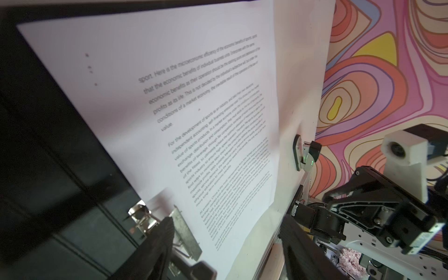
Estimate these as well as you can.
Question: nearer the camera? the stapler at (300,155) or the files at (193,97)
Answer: the files

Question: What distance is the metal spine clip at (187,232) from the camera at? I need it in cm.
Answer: 15.3 cm

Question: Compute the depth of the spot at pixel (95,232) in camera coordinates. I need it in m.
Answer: 0.092 m

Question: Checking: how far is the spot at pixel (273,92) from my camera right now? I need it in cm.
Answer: 23.8 cm

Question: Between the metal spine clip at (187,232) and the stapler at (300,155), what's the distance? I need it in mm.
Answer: 400 mm

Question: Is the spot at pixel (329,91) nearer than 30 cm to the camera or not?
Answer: nope

